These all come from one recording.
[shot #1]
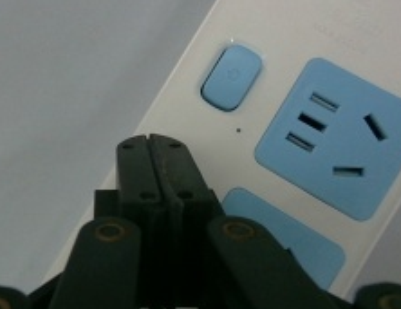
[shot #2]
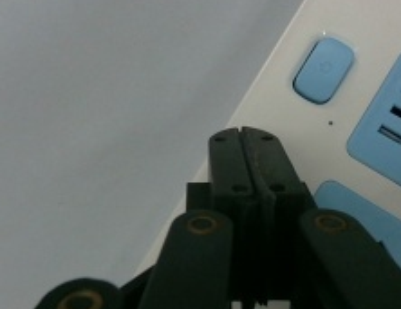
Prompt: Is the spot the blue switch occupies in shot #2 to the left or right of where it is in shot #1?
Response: right

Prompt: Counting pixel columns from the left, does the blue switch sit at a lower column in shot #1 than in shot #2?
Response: yes

